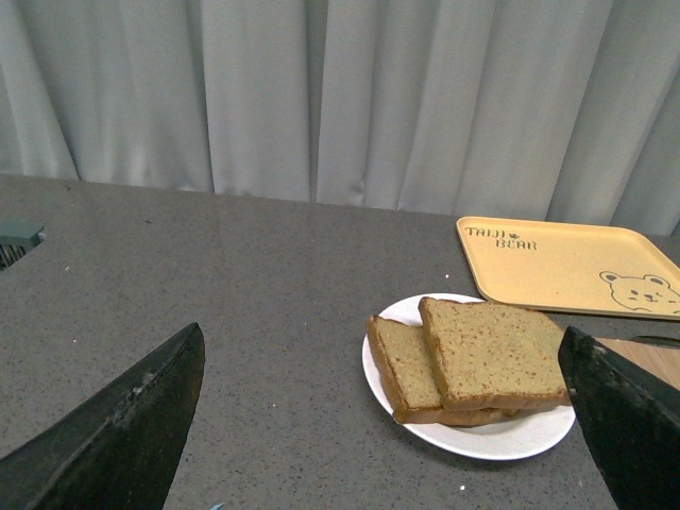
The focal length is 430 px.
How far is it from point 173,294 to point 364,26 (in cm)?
44.7

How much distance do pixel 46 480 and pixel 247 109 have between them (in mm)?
686

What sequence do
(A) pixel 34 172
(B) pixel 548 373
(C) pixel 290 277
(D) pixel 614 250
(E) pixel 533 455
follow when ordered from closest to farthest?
(E) pixel 533 455, (B) pixel 548 373, (C) pixel 290 277, (D) pixel 614 250, (A) pixel 34 172

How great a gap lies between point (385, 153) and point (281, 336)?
0.375m

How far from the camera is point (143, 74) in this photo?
0.656 metres

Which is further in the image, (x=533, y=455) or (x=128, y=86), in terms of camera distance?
(x=128, y=86)

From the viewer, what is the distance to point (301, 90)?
2.138ft

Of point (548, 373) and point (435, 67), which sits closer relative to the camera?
point (548, 373)

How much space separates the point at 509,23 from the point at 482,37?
0.038 meters

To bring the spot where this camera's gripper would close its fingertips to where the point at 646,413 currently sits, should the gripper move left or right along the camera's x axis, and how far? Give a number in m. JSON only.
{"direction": "right", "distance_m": 0.045}

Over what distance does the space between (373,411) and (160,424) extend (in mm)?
336

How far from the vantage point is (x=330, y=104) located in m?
0.654

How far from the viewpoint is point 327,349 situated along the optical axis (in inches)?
17.95

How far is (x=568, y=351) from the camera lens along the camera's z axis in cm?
9.5

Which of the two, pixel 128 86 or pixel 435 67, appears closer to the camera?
pixel 435 67

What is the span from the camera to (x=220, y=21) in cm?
60.6

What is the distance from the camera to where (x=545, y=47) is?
0.583 metres

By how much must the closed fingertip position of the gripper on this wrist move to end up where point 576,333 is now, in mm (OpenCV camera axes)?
(44, -5, -7)

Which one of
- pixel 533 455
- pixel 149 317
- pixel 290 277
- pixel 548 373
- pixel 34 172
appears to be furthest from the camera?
pixel 34 172

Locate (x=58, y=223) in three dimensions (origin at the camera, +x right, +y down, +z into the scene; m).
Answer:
(-0.439, -0.059, 0.658)

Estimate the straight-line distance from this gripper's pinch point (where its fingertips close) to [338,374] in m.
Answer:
0.338

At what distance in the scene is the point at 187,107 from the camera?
696 mm

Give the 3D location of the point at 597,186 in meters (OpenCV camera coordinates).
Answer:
(0.420, -0.122, 0.685)

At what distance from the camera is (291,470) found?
1.112 feet

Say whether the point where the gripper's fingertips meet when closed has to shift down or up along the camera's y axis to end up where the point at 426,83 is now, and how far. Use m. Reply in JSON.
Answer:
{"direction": "up", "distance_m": 0.284}

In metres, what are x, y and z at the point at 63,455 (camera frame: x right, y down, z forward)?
(-0.040, 0.028, 0.061)

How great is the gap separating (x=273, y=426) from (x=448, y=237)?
42.9cm
